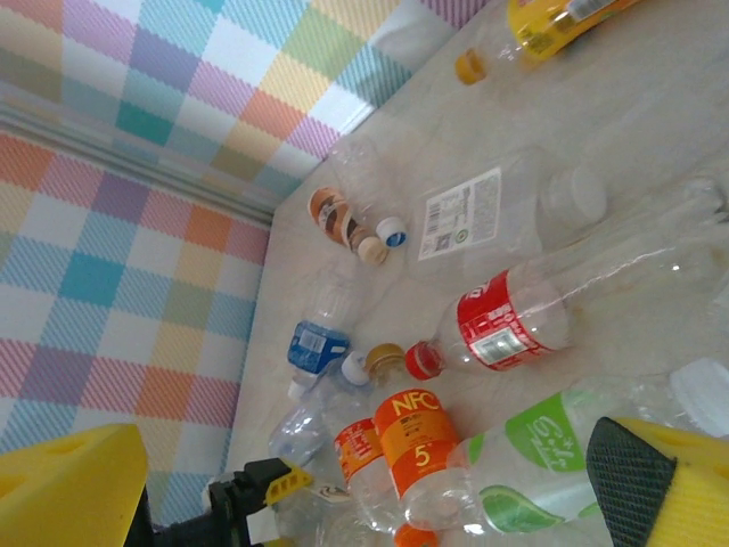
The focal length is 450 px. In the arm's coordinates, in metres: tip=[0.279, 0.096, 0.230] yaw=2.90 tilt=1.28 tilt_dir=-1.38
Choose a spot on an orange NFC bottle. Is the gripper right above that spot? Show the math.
Orange NFC bottle: pixel (416, 432)
Spot straight below the gripper: right of the picture
Error right in the picture ≈ -0.172 m
Error up in the picture ≈ 0.066 m
Picture right, in the arm's axes = (cos(yaw), sin(yaw)) = (cos(2.90), sin(2.90)) = (-0.971, 0.239)
Picture up, in the arm's axes = (-sin(yaw), cos(yaw)) = (-0.239, -0.971)
Move = error right × picture right + error up × picture up = -0.172 × (-0.971, 0.239) + 0.066 × (-0.239, -0.971) = (0.151, -0.105) m
New position = tip + move = (0.279, 0.096) + (0.151, -0.105) = (0.430, -0.009) m
Distance to move = √(0.151² + (-0.105)²) = 0.184 m
Lined up (within 0.02 m)? 0.184 ≥ 0.02, so no
